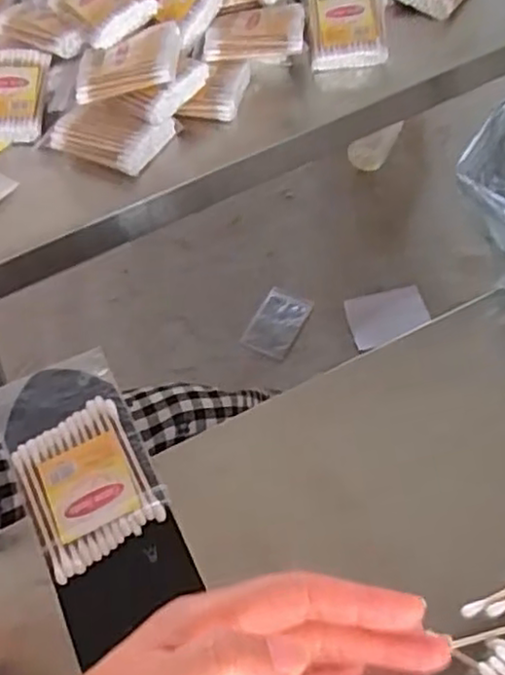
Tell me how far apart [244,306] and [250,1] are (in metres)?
0.516

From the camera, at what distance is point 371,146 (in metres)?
1.078

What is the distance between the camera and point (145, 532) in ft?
1.061

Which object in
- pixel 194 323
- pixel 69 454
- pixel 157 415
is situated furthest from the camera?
pixel 194 323

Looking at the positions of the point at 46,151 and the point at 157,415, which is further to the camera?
the point at 46,151

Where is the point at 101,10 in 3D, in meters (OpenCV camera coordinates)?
(-0.107, -0.233, 0.488)

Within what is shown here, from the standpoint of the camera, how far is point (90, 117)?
491mm

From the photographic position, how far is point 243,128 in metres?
0.506

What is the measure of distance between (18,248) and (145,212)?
0.086 meters

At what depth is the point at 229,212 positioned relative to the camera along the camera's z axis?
1131 millimetres

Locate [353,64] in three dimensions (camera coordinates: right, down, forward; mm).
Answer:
(76, -205, 511)

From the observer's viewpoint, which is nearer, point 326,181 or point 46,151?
point 46,151

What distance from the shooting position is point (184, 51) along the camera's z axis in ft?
1.607

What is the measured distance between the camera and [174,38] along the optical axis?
482 mm

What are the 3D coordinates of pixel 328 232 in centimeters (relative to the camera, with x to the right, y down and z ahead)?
(11.6, -16.1, 104.3)

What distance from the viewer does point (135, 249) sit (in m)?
1.089

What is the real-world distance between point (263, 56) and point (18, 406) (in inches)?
12.20

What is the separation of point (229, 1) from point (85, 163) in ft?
0.563

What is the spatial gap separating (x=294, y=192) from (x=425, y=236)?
22.3cm

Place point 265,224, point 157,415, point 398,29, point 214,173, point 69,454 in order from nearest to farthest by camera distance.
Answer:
point 69,454 < point 157,415 < point 214,173 < point 398,29 < point 265,224

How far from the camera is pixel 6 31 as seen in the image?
527mm

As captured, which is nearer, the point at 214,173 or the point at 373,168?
the point at 214,173

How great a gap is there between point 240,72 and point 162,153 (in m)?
0.088
